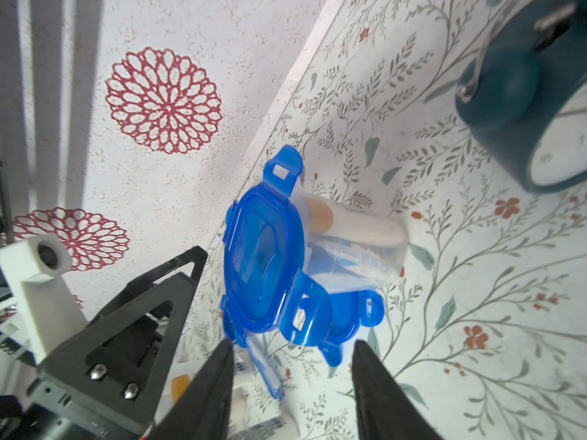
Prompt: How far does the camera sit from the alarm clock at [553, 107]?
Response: 10.4 cm

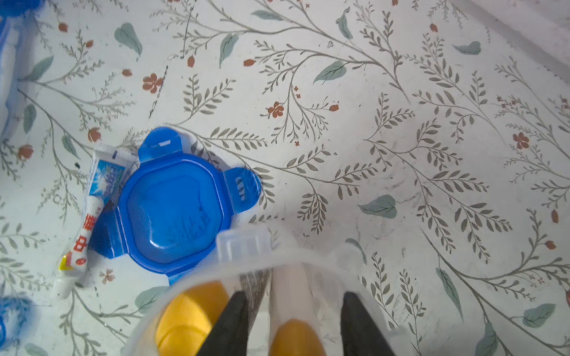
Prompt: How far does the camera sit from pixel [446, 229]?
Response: 22.5 cm

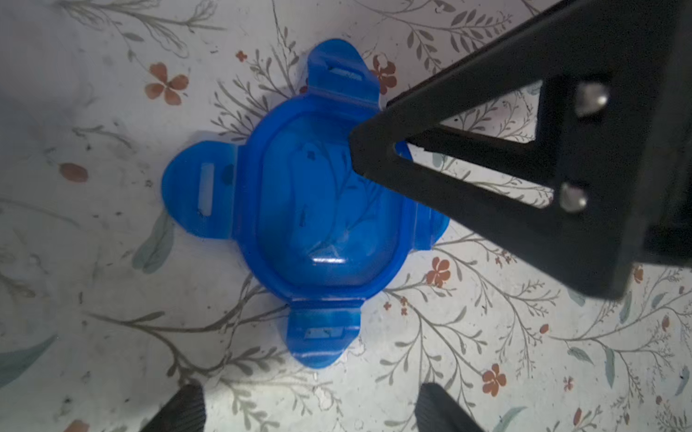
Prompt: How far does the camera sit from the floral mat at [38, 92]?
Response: 8.9 cm

